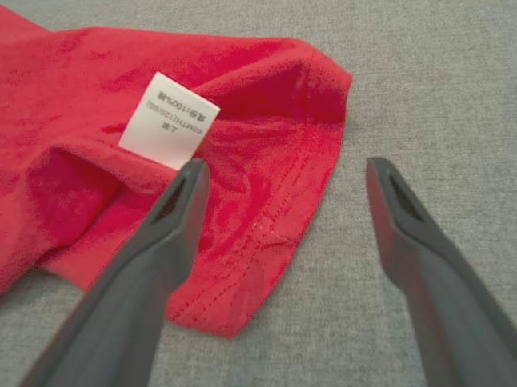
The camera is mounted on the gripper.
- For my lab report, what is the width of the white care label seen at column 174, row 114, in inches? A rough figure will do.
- Approximately 1 inch.
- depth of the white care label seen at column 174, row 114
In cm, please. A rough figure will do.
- 14 centimeters, roughly.
